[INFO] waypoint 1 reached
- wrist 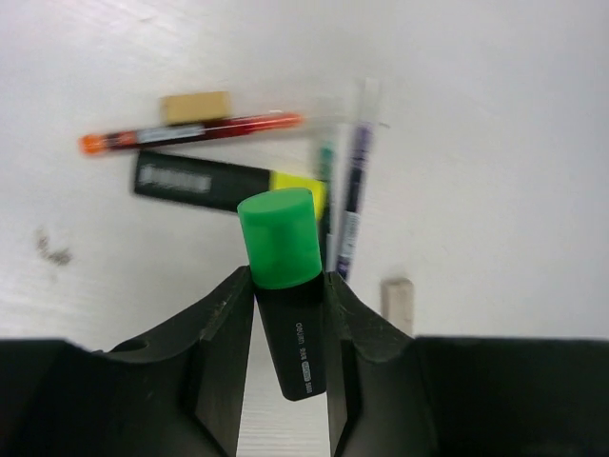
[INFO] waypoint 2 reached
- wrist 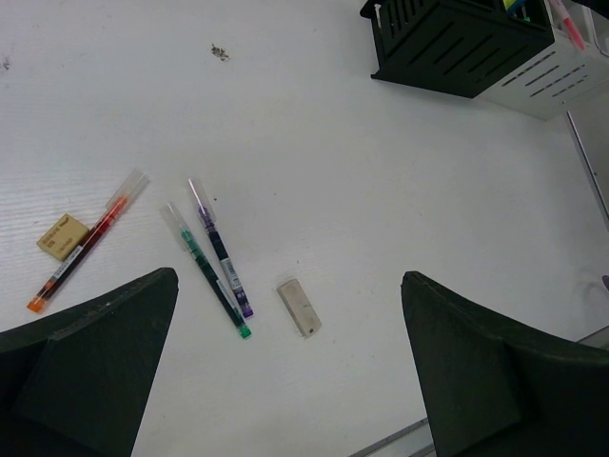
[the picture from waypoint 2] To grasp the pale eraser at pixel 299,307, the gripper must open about 1 inch.
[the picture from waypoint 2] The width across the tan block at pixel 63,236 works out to 1 inch.
